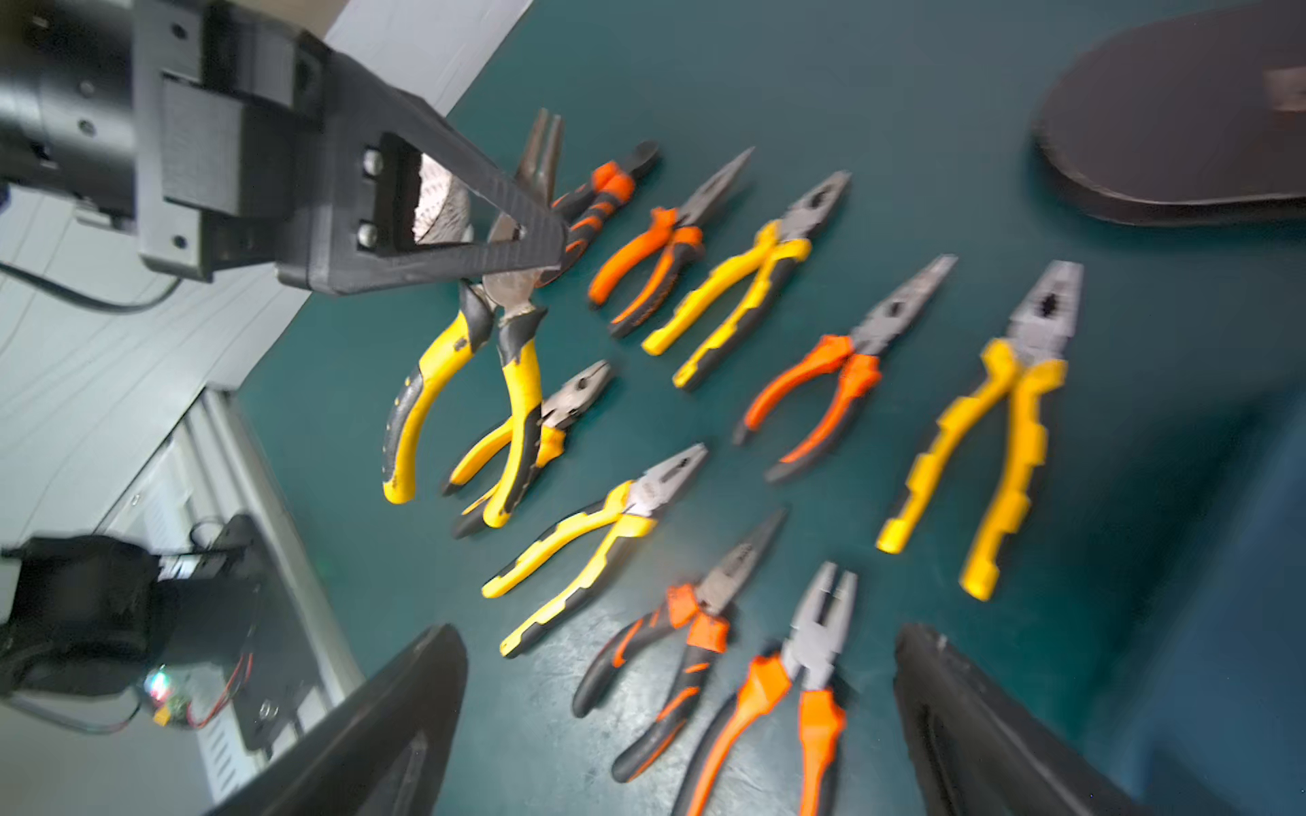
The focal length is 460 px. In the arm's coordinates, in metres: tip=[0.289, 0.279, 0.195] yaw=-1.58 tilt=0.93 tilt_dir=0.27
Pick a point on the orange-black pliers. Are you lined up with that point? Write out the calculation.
Orange-black pliers: pixel (673, 233)
Going straight down, the gripper lands at: (787, 638)
Error right in the picture ≈ -0.061 m
Error up in the picture ≈ 0.266 m
Picture right, in the arm's axes = (cos(yaw), sin(yaw)) = (cos(-1.58), sin(-1.58)) = (-0.009, -1.000)
Picture up, in the arm's axes = (-sin(yaw), cos(yaw)) = (1.000, -0.009)
Move = error right * picture right + error up * picture up = -0.061 * (-0.009, -1.000) + 0.266 * (1.000, -0.009) = (0.267, 0.059) m
New position = tip + move = (0.289, 0.279) + (0.267, 0.059) = (0.556, 0.338) m
Distance to move = sqrt(0.267^2 + 0.059^2) = 0.273 m
Lined up (within 0.02 m)? 0.273 >= 0.02, so no
